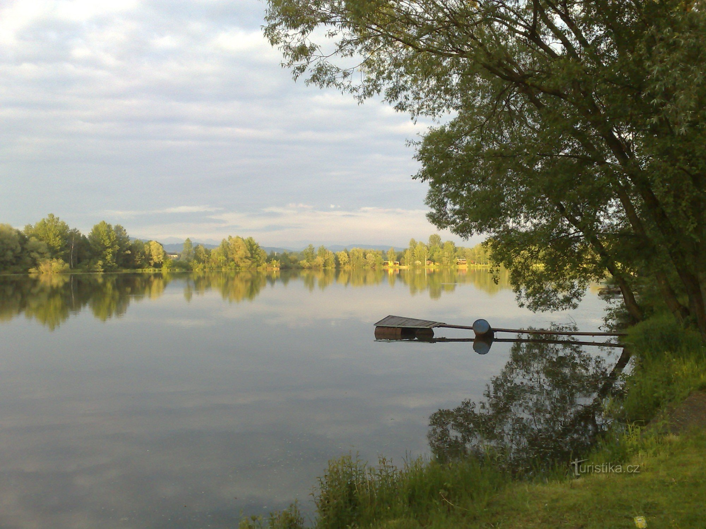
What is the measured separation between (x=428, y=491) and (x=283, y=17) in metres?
9.34

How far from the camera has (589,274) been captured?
44.1 ft

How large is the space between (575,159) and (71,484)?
1200 cm

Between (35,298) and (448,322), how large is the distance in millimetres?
33607

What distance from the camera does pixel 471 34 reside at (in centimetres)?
1027

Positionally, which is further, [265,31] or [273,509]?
[265,31]

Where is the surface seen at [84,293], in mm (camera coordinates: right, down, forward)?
(-24804, 2691, 45625)

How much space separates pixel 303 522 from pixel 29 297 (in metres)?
43.4

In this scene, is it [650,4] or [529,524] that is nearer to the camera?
[529,524]

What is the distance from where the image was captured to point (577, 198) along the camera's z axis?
10.1m

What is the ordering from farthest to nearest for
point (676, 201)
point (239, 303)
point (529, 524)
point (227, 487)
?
point (239, 303), point (676, 201), point (227, 487), point (529, 524)

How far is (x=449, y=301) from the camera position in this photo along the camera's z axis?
3941cm

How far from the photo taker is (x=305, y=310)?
111 ft

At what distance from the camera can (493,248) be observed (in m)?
12.8

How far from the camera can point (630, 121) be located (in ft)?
31.4

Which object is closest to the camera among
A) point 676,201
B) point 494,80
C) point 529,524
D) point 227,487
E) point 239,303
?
point 529,524

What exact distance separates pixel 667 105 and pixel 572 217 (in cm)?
398

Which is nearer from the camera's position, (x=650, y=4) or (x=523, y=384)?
(x=650, y=4)

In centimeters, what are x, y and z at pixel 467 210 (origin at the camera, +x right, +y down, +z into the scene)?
(329, -155, 1420)

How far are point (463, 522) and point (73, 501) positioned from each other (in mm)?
5686

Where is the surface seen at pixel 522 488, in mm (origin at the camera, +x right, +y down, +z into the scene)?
(2060, 2720, 5996)

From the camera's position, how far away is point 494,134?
13297mm

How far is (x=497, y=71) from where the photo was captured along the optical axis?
10352 millimetres
